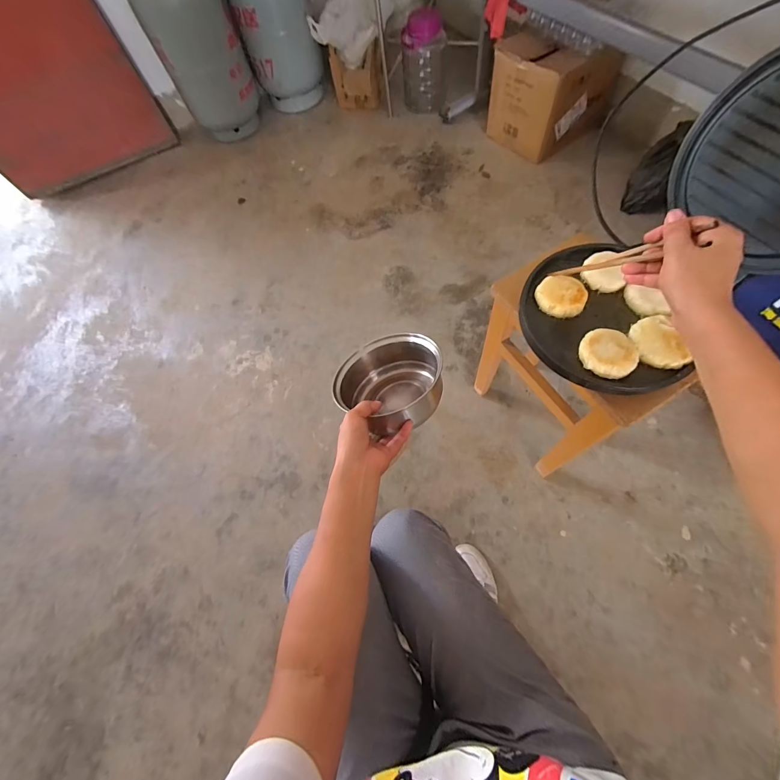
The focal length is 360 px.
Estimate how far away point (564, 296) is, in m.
0.527
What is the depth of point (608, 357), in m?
0.479
